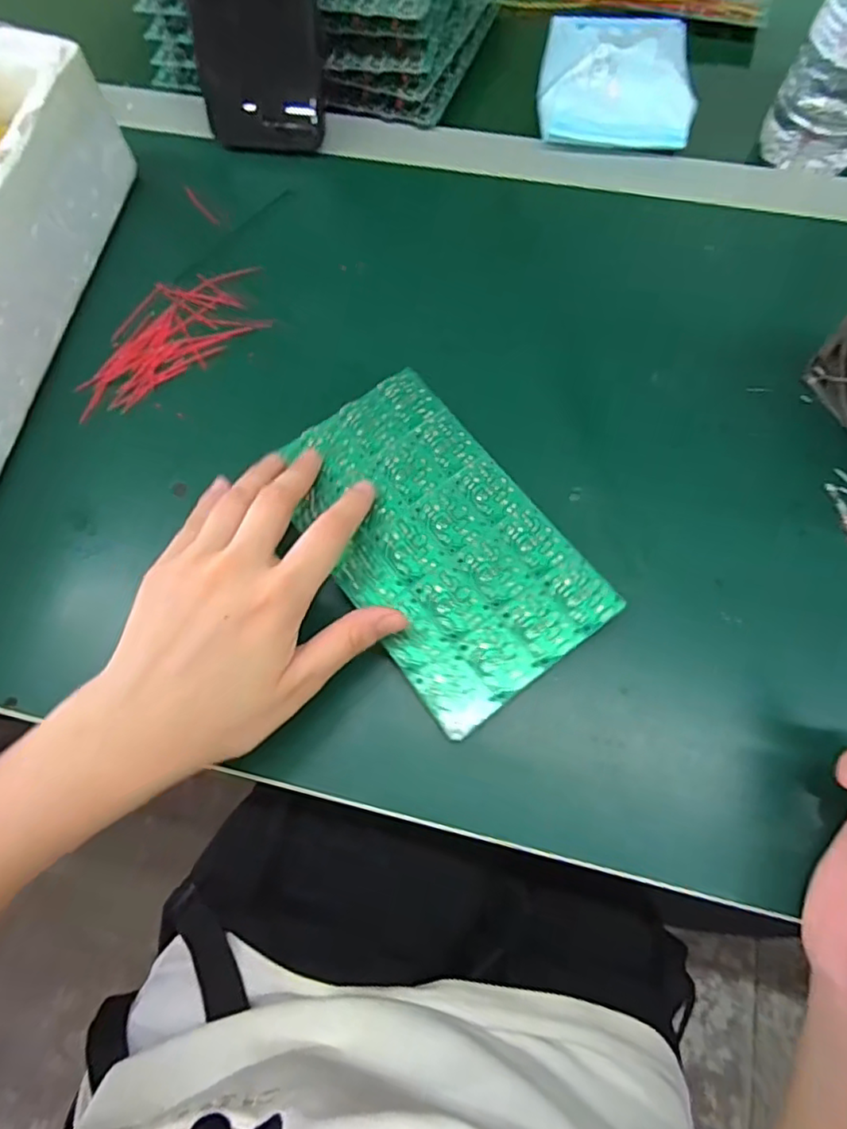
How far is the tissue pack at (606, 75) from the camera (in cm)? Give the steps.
Edge pixels: (536, 99), (696, 99)
Actual span ≈ 10.8 cm
Span in the image = 696 − 536 = 160 px
Focal length ≈ 610 px
Depth = focal length × actual span / span in the image = 610 × 10.8 / 160 = 41.2 cm
